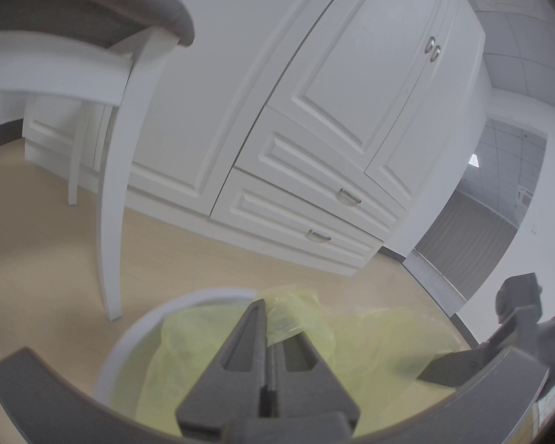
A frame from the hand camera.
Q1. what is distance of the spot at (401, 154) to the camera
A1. Roughly 56.6 cm.

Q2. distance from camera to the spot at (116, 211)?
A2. That's 14.0 cm.

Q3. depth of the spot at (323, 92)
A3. Roughly 40.2 cm from the viewpoint.

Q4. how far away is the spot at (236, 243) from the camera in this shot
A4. It's roughly 61.4 cm from the lens.

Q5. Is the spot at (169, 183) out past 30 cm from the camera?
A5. yes

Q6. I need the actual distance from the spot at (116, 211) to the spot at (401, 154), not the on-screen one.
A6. Best guess: 80.7 cm.

